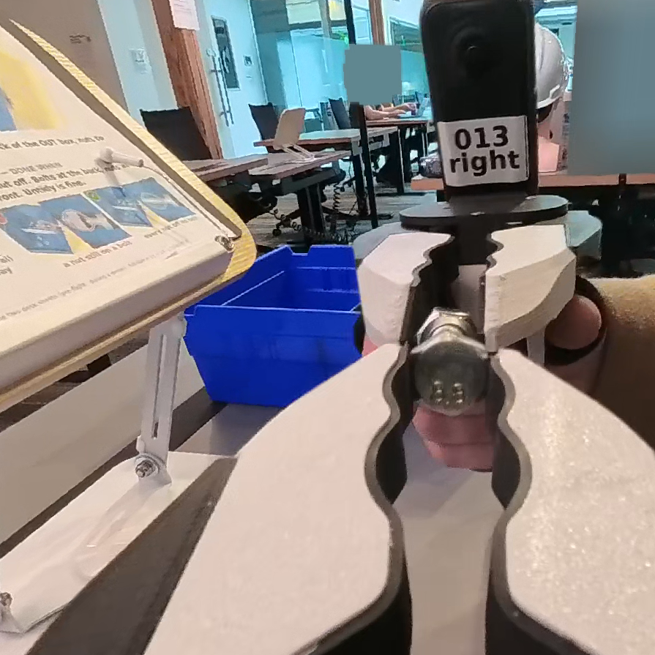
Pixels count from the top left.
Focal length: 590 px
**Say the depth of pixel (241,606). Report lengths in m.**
approximately 0.070 m

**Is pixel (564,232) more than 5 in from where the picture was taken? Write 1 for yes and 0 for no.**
1

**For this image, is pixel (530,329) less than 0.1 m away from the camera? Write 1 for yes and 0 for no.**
0

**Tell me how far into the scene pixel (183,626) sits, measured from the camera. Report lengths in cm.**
approximately 6.9 cm

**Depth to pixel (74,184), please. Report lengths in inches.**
approximately 15.3 in

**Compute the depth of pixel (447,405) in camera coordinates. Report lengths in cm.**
approximately 13.2 cm

